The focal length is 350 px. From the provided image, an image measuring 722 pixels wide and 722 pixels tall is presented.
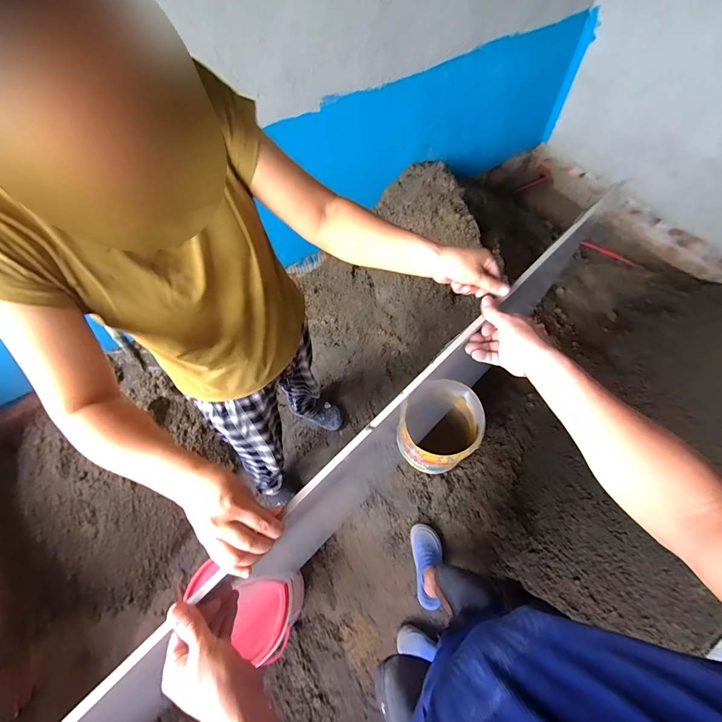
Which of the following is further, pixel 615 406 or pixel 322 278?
pixel 322 278

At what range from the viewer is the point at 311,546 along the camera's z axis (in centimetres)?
134.3

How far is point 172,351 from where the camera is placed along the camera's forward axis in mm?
623

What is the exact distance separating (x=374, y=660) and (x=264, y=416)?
3.159ft

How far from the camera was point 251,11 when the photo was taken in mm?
1042

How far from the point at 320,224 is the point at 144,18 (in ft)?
1.030

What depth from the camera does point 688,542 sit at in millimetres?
333

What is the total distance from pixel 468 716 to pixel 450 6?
190.2cm

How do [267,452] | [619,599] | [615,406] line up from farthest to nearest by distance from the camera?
[619,599] > [267,452] > [615,406]

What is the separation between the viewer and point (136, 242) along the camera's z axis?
0.473 m

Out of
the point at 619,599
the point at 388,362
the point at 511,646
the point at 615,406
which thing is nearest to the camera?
the point at 511,646

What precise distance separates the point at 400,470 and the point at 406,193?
4.258 ft

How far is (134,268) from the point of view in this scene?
47.0 cm

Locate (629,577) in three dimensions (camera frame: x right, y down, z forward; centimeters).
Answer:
(94.7, 76.2, 121.9)

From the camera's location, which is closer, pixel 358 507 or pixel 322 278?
pixel 358 507

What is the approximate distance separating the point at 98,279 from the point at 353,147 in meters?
1.369

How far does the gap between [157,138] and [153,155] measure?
0.022 metres

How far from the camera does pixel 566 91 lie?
176.7cm

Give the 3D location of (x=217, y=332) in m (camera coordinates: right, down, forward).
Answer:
(-0.258, -0.052, 0.622)

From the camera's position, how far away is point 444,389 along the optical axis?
1.403 meters

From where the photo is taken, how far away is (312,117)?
1324 mm

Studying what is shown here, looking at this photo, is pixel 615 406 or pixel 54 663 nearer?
pixel 615 406

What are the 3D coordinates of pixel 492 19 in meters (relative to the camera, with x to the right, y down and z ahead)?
(0.525, -1.366, 1.382)
